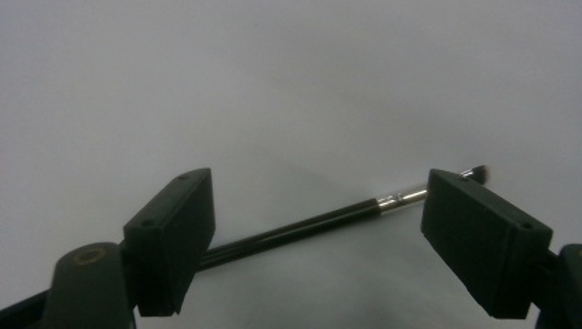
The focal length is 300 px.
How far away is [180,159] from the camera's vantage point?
0.14 m

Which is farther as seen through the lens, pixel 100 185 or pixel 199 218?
pixel 100 185

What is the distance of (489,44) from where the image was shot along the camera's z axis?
14.4cm

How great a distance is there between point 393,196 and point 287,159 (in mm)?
50

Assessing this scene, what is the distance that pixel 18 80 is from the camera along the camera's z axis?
0.15 m

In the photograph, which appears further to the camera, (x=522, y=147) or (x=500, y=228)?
(x=522, y=147)

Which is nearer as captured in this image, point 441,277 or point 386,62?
point 441,277

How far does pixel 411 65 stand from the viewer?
0.14 m

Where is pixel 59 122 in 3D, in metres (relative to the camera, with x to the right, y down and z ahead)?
(-0.115, -0.021, 0.147)

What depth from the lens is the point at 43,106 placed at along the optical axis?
150mm

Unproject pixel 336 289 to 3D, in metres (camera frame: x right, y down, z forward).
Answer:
(0.020, 0.053, 0.126)

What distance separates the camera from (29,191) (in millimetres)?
141

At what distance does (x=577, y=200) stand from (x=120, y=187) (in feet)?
0.67

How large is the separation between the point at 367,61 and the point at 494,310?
116 millimetres

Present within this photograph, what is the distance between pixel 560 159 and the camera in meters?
0.13

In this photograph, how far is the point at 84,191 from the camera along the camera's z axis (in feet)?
0.46

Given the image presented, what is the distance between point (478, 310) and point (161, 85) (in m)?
0.17

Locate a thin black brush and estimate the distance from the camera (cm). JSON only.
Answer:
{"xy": [309, 226], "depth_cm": 13.0}
